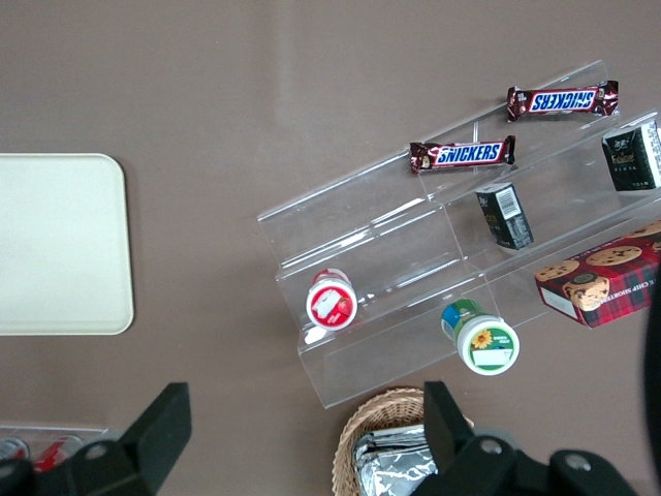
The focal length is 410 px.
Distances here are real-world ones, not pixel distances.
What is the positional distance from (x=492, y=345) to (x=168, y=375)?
1.568 feet

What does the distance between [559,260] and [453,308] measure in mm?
197

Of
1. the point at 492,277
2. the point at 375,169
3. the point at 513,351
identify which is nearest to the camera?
the point at 513,351

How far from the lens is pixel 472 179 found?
56.4 centimetres

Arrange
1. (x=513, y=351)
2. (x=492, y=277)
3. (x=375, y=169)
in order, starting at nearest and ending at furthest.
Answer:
1. (x=513, y=351)
2. (x=492, y=277)
3. (x=375, y=169)

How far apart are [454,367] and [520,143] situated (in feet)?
1.101

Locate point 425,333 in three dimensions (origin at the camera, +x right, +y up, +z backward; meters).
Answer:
(0.112, -0.112, -0.520)

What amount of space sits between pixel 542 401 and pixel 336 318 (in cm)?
40.8

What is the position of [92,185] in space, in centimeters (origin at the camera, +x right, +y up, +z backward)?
(-34.1, 8.3, -57.6)

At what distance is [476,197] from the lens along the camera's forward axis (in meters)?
0.544

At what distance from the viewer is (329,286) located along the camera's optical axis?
400mm

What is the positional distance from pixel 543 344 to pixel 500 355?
31.2 cm

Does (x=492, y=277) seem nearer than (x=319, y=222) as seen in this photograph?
Yes

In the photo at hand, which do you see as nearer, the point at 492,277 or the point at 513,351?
the point at 513,351

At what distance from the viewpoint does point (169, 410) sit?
123 mm

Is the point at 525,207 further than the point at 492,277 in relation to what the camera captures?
Yes

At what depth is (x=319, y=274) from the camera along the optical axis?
0.451 m

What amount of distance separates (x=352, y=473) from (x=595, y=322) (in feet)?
1.342

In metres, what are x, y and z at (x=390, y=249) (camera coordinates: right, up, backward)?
(0.078, -0.007, -0.591)

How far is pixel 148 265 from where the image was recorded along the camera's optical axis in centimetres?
59.0

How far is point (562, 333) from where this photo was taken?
0.601 meters

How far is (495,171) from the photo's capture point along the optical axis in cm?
55.8

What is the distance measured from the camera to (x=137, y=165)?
0.573m
